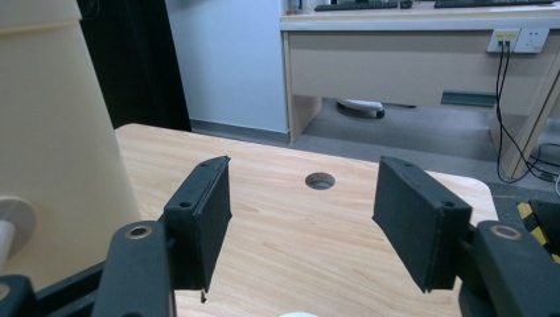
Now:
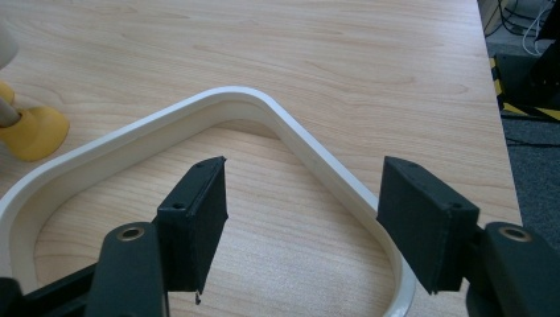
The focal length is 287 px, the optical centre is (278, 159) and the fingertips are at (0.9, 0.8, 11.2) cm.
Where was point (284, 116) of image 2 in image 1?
out of view
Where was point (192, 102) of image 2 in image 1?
out of view
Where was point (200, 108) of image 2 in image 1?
out of view
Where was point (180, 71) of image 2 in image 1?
[253, 270]
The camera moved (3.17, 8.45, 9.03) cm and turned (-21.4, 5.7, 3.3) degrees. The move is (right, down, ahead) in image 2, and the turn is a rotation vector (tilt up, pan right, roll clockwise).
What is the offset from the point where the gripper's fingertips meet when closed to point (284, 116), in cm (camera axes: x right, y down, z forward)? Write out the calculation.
In image 1: out of view, so can't triangulate
Estimated depth ≈ 17.9 cm
Right of the camera = (x − centre x) × depth / focal length = (284 − 278) × 17.9 / 287 = 0.4 cm
Down from the camera = (y − centre y) × depth / focal length = (116 − 159) × 17.9 / 287 = -2.7 cm
From the fingertips = (right, down, depth) − fingertips = (0.4, -2.7, 17.9) − (0.9, 0.8, 11.2) = (-0.5, -3.5, 6.7) cm
Would closing now pinch that exact spot? no
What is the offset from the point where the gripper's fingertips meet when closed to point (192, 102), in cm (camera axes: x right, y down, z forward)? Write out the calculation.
In image 1: out of view, so can't triangulate
Estimated depth ≈ 19.2 cm
Right of the camera = (x − centre x) × depth / focal length = (192 − 278) × 19.2 / 287 = -5.8 cm
Down from the camera = (y − centre y) × depth / focal length = (102 − 159) × 19.2 / 287 = -3.8 cm
From the fingertips = (right, down, depth) − fingertips = (-5.8, -3.8, 19.2) − (0.9, 0.8, 11.2) = (-6.7, -4.6, 8.0) cm
Would closing now pinch that exact spot? no
